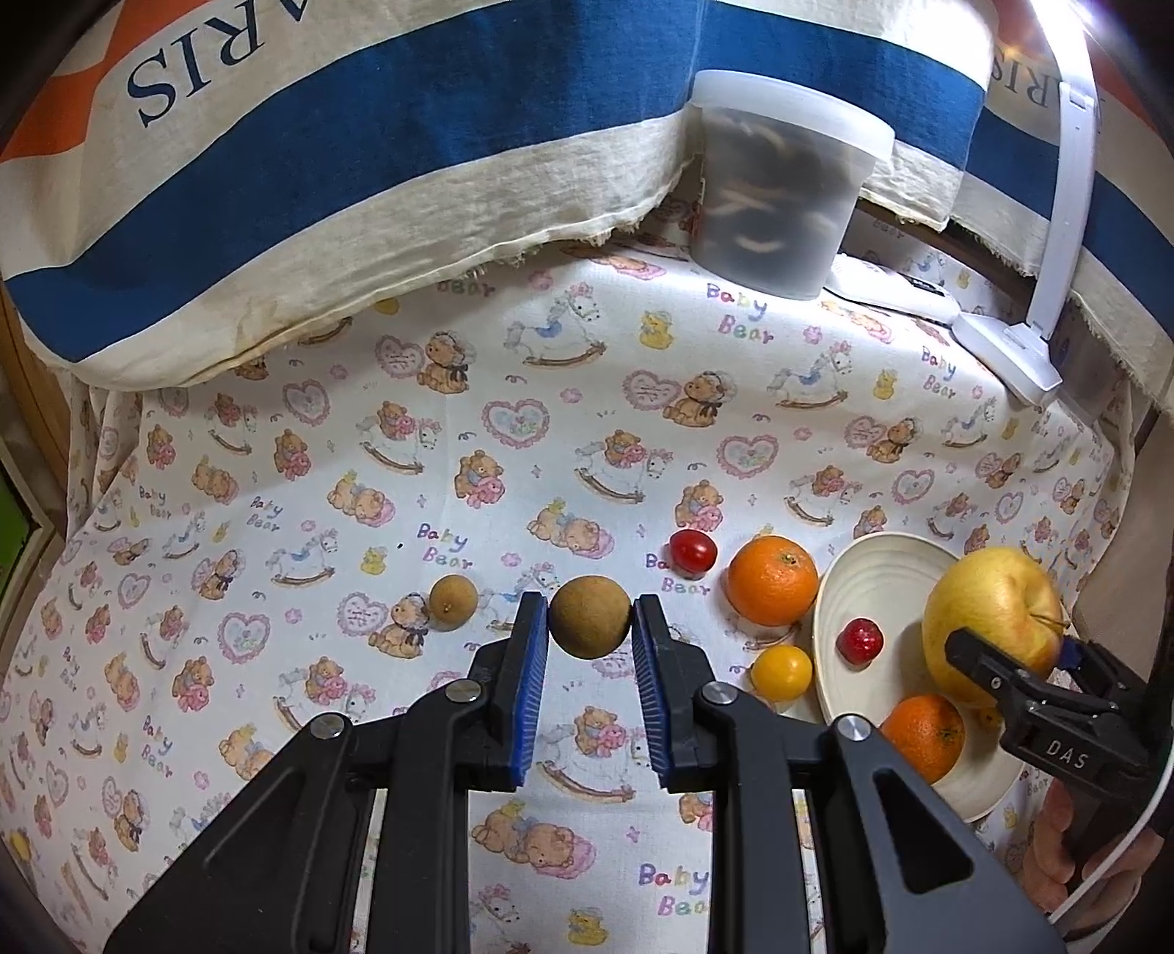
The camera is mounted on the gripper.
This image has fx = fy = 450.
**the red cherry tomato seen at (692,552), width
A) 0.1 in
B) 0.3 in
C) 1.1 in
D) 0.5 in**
C)

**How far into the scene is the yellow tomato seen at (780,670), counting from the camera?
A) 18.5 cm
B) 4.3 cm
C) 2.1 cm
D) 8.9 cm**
A)

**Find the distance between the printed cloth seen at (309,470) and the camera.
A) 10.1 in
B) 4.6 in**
A)

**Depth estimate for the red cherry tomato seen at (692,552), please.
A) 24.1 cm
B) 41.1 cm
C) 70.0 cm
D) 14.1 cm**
A)

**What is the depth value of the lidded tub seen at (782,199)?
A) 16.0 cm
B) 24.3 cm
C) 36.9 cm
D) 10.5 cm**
A)

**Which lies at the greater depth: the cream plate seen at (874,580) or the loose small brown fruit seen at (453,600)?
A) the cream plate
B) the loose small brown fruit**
A)

